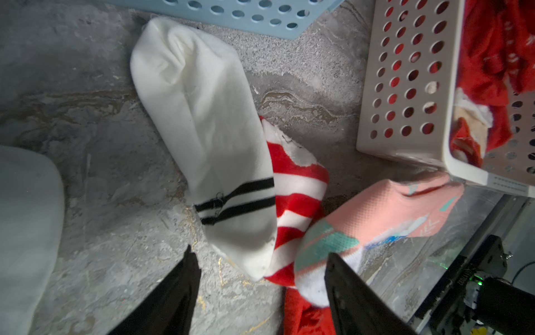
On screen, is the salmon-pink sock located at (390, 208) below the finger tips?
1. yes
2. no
2
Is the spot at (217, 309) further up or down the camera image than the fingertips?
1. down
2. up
1
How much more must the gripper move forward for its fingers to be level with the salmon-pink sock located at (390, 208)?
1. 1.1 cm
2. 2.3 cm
2
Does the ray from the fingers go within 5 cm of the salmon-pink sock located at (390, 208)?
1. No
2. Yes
1
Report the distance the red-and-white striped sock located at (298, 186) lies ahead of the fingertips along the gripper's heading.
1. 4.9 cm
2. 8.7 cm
1
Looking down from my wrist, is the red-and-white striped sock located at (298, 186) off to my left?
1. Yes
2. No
2
